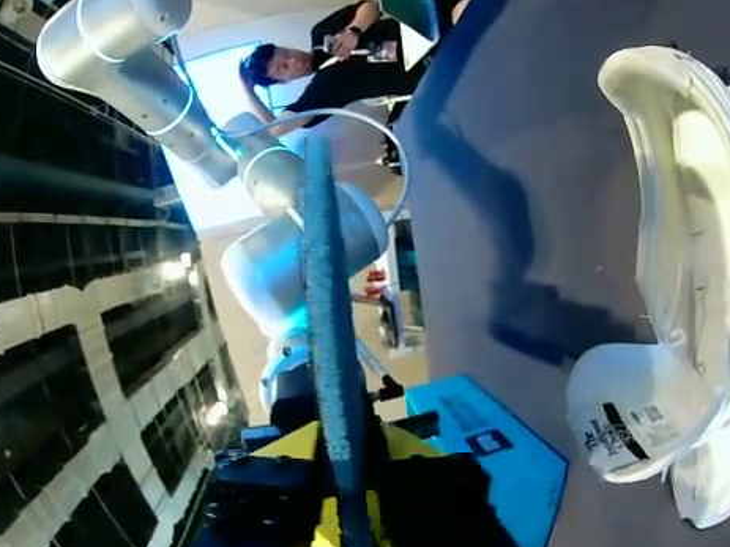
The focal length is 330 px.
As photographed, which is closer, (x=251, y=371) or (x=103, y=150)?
(x=251, y=371)

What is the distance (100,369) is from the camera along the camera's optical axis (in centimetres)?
348.4

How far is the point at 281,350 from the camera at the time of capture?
0.28 meters

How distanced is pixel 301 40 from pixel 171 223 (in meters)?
5.38

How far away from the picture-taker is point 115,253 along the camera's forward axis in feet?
14.13

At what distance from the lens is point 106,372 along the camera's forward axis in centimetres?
360.3

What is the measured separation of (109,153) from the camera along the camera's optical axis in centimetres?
417.5

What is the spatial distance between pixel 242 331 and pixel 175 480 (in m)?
4.44

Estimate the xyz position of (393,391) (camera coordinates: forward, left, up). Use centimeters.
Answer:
(24.4, -2.2, -9.0)

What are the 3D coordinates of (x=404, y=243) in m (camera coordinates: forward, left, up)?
(1.761, -0.209, 0.160)

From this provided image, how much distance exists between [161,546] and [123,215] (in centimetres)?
555.2

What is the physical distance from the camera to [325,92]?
127.4 cm

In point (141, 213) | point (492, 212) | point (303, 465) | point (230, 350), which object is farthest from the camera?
point (141, 213)

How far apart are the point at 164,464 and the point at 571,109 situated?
6318 mm

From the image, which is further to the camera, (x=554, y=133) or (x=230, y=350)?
(x=230, y=350)

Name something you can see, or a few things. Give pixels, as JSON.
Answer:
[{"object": "insole", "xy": [328, 322]}, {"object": "shoe", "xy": [694, 273]}]

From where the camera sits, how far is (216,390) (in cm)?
657.3

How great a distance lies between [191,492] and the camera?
4624 millimetres
